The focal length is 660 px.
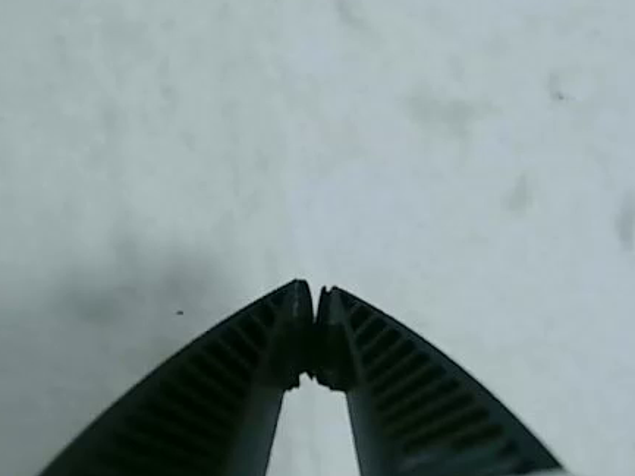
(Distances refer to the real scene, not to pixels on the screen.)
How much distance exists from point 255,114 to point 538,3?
7.7 cm

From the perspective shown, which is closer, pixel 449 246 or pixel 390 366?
pixel 390 366

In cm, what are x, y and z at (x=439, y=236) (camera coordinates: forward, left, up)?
(14.6, -2.7, 0.0)

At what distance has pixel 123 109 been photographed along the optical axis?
130mm

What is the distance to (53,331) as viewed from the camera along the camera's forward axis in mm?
123

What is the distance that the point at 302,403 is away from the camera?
5.32 inches

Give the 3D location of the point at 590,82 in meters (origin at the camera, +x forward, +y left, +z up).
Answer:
(0.161, -0.067, 0.038)

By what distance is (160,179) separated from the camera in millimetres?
130

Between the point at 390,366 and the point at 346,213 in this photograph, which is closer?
the point at 390,366

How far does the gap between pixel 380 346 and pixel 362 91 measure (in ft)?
0.204

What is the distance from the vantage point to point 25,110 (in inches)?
4.91

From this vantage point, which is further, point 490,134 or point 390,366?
point 490,134

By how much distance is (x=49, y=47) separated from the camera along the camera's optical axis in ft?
0.416

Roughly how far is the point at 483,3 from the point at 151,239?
94 millimetres

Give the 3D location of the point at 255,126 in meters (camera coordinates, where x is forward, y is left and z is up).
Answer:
(0.137, 0.013, 0.023)

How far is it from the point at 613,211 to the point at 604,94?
1.15 inches

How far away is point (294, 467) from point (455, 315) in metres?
0.046

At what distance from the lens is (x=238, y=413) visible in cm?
9.5

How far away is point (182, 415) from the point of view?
93 mm

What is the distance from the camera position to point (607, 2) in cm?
16.5

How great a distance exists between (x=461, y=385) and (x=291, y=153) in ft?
0.205
